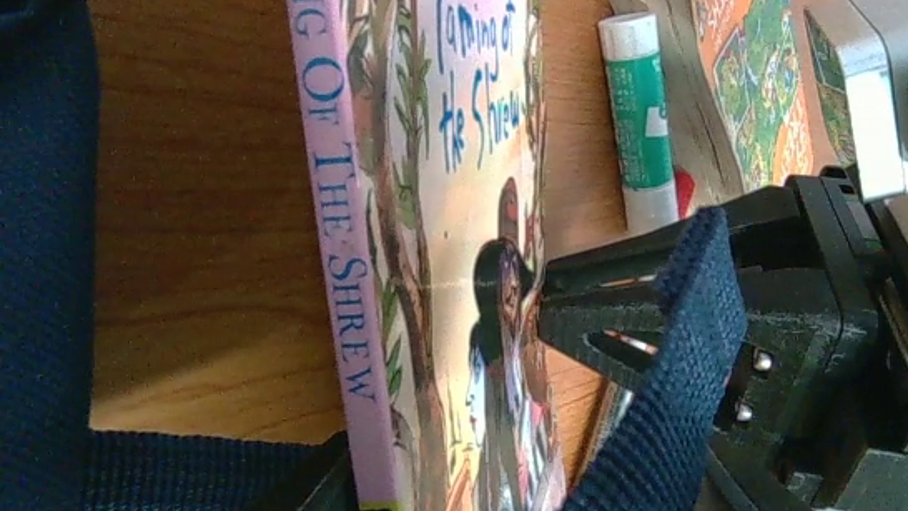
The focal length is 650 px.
1. Making a collage where they overlap and the real depth order is kept, which of the navy bag strap located at x=666, y=403 or the orange-covered book located at x=749, y=19 goes behind?
A. the navy bag strap
B. the orange-covered book
B
2. If the camera fired its flash, would the orange-covered book located at x=749, y=19 catch less of that light than the navy bag strap located at x=666, y=403?
A. no
B. yes
B
